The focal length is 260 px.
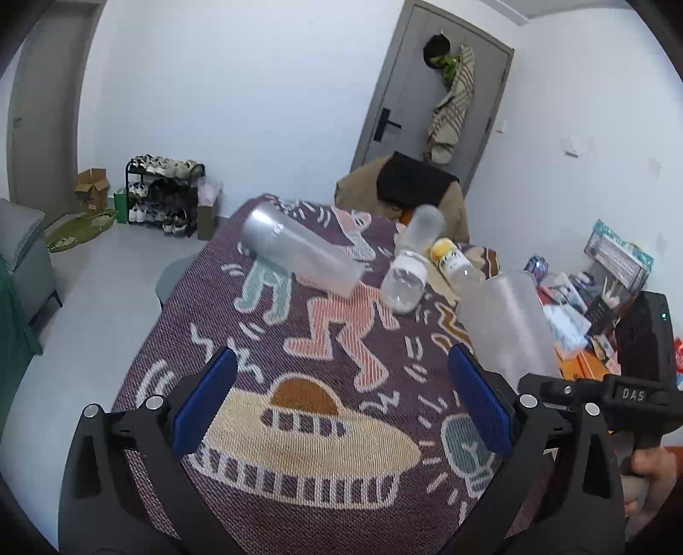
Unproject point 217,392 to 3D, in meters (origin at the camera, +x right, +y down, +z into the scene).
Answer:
(-0.049, 0.047, 0.089)

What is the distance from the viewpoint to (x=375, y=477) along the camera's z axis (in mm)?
184

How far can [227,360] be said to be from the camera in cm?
10.0

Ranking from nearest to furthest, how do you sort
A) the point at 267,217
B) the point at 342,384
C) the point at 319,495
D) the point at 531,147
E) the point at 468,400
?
the point at 468,400 → the point at 319,495 → the point at 342,384 → the point at 267,217 → the point at 531,147

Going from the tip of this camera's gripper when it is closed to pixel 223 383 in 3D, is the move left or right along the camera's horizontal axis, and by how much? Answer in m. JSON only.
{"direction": "left", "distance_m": 0.049}

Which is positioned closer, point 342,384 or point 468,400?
point 468,400

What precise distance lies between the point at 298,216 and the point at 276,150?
134.4 cm

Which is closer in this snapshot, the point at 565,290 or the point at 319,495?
the point at 319,495

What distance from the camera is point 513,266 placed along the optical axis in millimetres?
1239

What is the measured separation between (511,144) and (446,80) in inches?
24.22

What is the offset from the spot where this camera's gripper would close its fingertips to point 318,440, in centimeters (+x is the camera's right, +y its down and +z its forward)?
(-2.1, 11.8, 7.4)

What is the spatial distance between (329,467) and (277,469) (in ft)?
0.152

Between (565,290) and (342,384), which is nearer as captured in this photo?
(342,384)

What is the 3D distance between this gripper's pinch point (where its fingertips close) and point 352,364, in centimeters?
17.9

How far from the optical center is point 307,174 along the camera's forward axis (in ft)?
5.670

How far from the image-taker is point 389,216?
3.631 ft

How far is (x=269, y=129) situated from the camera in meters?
1.531

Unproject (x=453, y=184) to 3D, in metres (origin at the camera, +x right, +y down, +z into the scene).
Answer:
(0.467, -0.373, 0.983)

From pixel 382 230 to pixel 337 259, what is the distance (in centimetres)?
26.0

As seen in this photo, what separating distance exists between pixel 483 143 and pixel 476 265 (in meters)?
1.534

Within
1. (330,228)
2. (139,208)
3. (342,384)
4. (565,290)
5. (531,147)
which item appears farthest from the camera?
(139,208)

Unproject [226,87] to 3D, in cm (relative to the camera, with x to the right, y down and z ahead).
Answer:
(-77.7, -126.2, 132.1)

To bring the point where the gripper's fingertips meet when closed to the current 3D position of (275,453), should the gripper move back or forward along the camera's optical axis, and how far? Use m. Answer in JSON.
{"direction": "forward", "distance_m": 0.052}

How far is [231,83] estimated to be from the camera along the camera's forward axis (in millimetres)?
1311

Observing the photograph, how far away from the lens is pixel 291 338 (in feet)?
0.994

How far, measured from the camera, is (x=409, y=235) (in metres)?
0.541

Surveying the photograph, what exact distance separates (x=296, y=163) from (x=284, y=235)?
1.499 m
